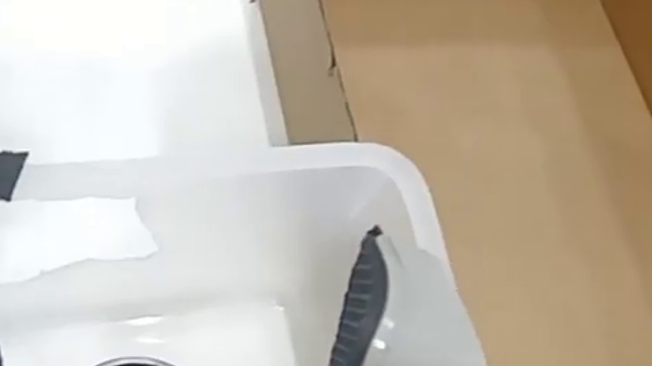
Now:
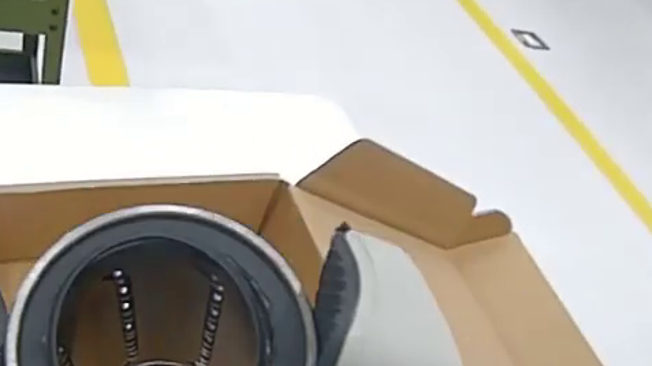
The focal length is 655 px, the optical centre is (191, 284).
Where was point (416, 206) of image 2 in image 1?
out of view
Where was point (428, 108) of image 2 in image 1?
out of view
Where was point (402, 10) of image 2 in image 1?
out of view
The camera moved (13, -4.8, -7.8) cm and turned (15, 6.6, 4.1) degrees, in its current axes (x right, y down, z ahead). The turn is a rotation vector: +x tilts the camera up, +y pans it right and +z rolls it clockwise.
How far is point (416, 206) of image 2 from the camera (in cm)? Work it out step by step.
Same point in image 1: out of view, so can't triangulate
Depth ≈ 50.0 cm
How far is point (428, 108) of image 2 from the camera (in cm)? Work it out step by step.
Same point in image 1: out of view, so can't triangulate
Depth ≈ 171.6 cm
